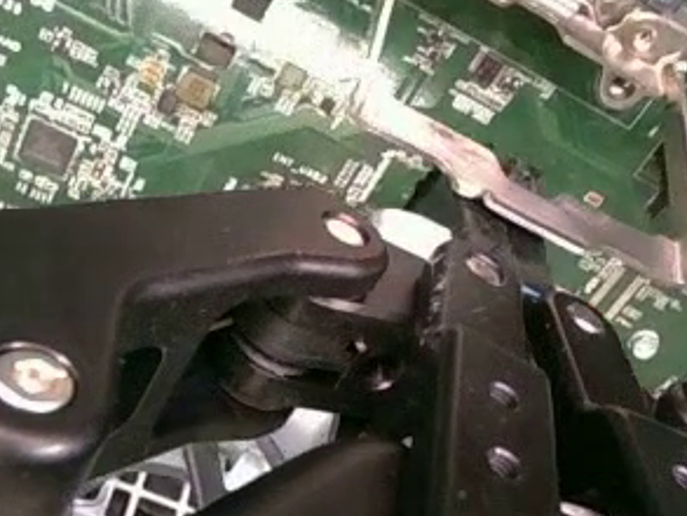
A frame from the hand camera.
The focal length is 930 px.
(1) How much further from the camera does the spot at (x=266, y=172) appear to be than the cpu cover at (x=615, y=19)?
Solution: 1.2 in.
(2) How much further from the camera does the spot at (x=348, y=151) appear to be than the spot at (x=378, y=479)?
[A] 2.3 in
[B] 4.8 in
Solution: B
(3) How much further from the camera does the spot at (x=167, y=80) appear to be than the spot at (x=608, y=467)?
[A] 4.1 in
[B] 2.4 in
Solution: A
